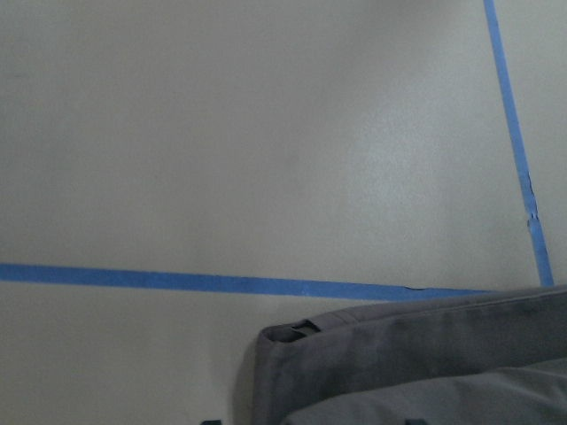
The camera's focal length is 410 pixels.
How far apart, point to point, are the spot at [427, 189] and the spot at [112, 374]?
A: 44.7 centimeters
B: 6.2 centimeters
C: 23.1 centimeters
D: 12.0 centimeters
C
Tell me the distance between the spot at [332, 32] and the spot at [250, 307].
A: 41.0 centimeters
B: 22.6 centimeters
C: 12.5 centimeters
B
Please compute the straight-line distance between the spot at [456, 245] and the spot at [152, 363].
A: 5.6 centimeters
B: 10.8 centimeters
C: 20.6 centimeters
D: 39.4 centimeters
C
